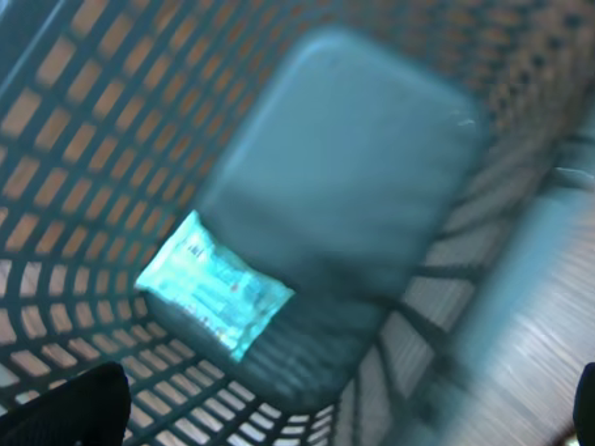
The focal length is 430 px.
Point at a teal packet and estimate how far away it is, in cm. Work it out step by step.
Position in the image: (230, 298)
Edges: (163, 247), (263, 327)
Span in the image = √((263 − 163)² + (327 − 247)²) = 128 px
Actual span ≈ 12.6 cm
Distance from the camera = focal length × actual span ÷ span in the image = 430 × 12.6 ÷ 128 = 42.3 cm
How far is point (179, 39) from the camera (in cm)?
31.7
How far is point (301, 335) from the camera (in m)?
0.410
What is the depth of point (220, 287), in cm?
40.1
